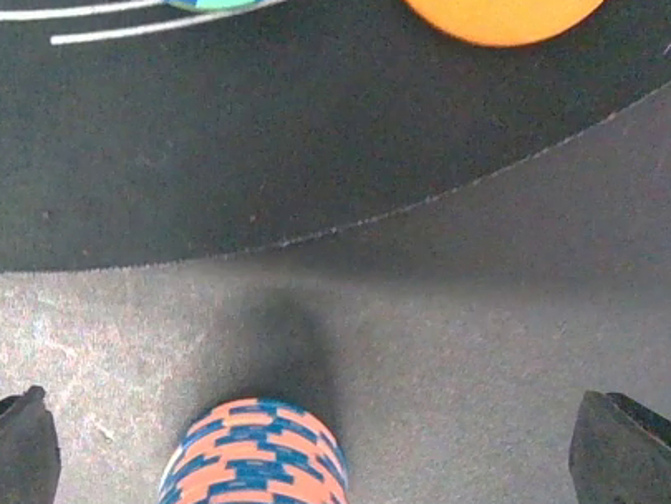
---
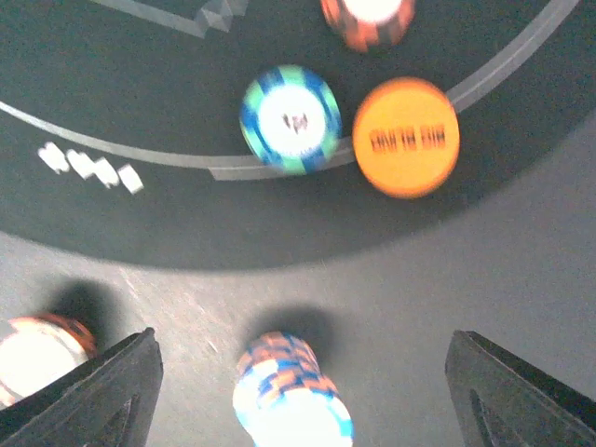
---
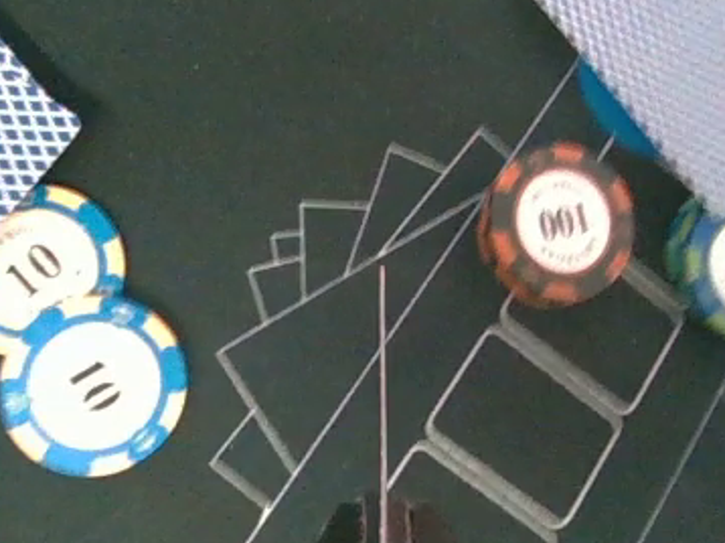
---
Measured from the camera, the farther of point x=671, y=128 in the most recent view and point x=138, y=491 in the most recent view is point x=671, y=128 in the most recent view.
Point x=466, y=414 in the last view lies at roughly 20.2 centimeters from the camera.
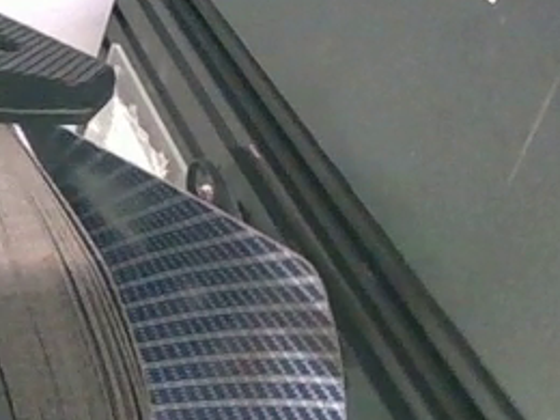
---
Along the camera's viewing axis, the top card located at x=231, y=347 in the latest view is 11.3 centimeters out.
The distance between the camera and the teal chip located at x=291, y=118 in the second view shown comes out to 15.1 centimeters.
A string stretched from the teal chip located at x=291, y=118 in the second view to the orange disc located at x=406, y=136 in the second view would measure 5.3 centimeters.
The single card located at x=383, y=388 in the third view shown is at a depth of 19.8 centimeters.
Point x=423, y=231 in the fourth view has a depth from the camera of 35.2 centimeters.
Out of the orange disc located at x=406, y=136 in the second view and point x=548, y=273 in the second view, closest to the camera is the orange disc located at x=406, y=136 in the second view.
